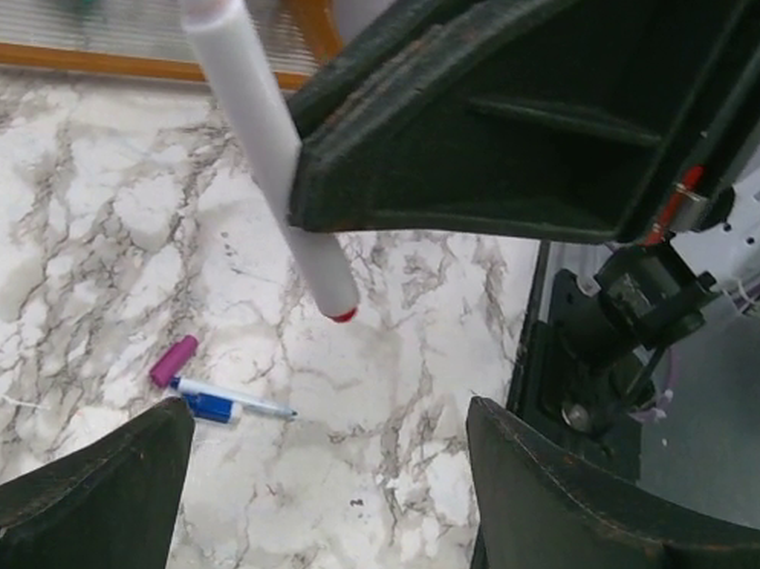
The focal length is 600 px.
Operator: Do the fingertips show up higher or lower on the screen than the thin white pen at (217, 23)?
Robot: Lower.
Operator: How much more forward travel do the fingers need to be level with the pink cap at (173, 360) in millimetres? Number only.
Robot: 157
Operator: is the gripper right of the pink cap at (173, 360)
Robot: Yes.
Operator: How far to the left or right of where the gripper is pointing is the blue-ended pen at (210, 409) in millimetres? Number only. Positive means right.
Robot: -86
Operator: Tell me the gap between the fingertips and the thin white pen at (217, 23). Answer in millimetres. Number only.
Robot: 94
